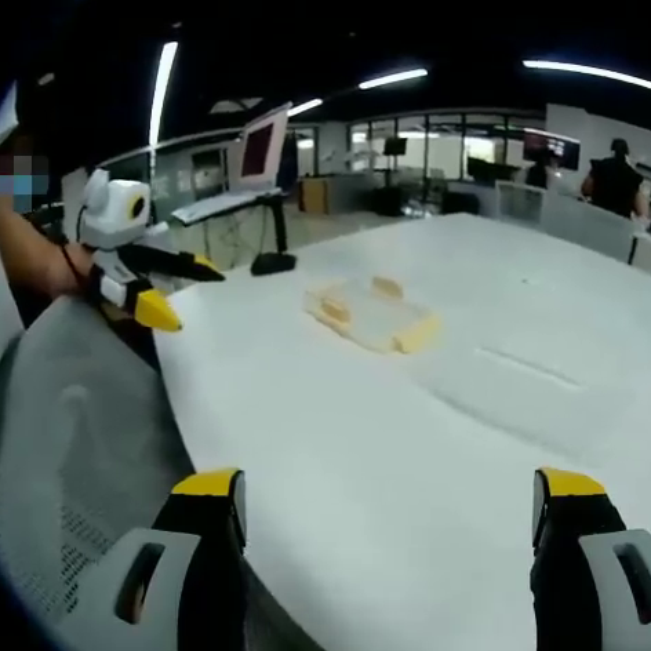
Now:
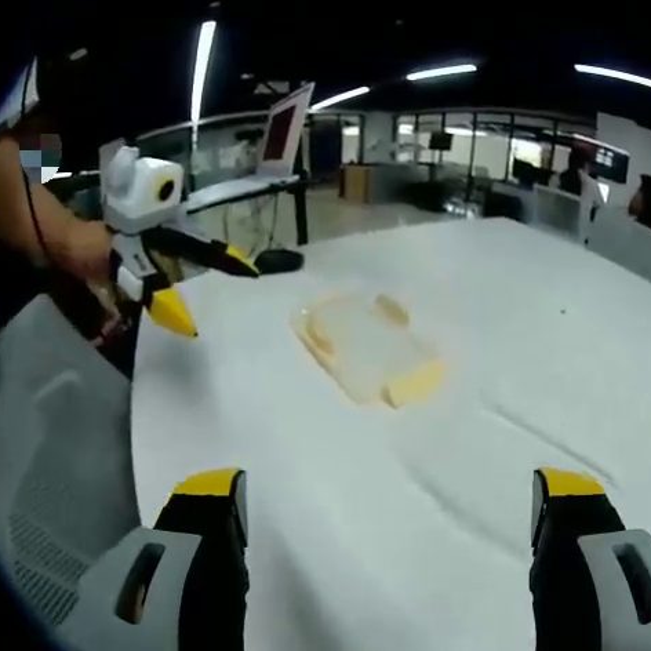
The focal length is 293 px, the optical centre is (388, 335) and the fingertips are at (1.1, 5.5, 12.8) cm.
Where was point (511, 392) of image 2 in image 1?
[497, 338]
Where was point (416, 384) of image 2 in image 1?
[420, 336]
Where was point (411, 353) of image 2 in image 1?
[410, 316]
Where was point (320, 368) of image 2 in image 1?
[335, 334]
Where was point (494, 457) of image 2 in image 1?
[496, 380]
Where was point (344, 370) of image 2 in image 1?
[357, 331]
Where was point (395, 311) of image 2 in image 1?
[390, 287]
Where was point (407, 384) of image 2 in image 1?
[412, 336]
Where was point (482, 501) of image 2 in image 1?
[495, 409]
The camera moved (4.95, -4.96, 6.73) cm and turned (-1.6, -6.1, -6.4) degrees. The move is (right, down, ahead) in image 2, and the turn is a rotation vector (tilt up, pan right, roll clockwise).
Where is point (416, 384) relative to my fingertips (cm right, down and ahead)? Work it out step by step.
Match in image 1: (420, 336)
Lens distortion: small
Without the rotation = (420, 336) rotated by (1.6, 6.1, 6.4) degrees = (452, 333)
Disparity in y = 333 - 384 = -51 px
Pixels from centre = 333 - 335 = -2 px
Depth = (focal length * move down - pixels from centre * move ahead) / disparity = (293 * (-4.96) - (-2) * 6.73) / (-51) = (-1453.28 - (-13.46)) / (-51) = -1439.82 / (-51) = 28.2 cm
Right of the camera ≈ 2.7 cm
Down from the camera ≈ 4.9 cm
From the fingertips = (right, down, depth) - fingertips = (2.7, 4.9, 28.2) - (1.1, 5.5, 12.8) = (1.6, -0.6, 15.4) cm
Between the fingers? no
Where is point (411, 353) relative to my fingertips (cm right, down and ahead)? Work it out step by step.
Match in image 1: (410, 316)
Lens distortion: small
Without the rotation = (410, 316) rotated by (1.6, 6.1, 6.4) degrees = (444, 312)
Disparity in y = 312 - 353 = -41 px
Pixels from centre = 312 - 335 = -23 px
Depth = (focal length * move down - pixels from centre * move ahead) / disparity = (293 * (-4.96) - (-23) * 6.73) / (-41) = (-1453.28 - (-154.79)) / (-41) = -1298.49 / (-41) = 31.7 cm
Right of the camera = (x - centre x) * depth / focal length = (411 - 388) * 31.7 / 293 = 2.5 cm
Down from the camera = (y - centre y) * depth / focal length = (353 - 335) * 31.7 / 293 = 1.9 cm
From the fingertips = (right, down, depth) - fingertips = (2.5, 1.9, 31.7) - (1.1, 5.5, 12.8) = (1.4, -3.6, 18.9) cm
Between the fingers? no
